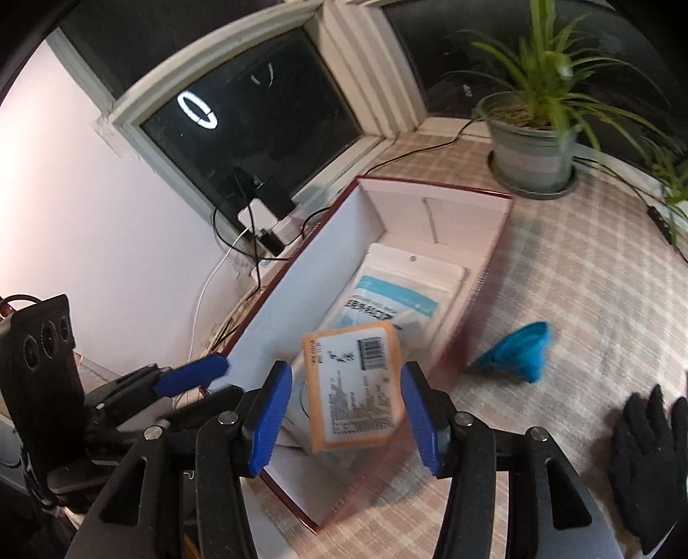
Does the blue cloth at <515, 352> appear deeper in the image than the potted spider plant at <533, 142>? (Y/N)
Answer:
N
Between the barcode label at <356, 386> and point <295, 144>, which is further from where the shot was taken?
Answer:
point <295, 144>
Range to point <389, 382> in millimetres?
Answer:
roughly 207mm
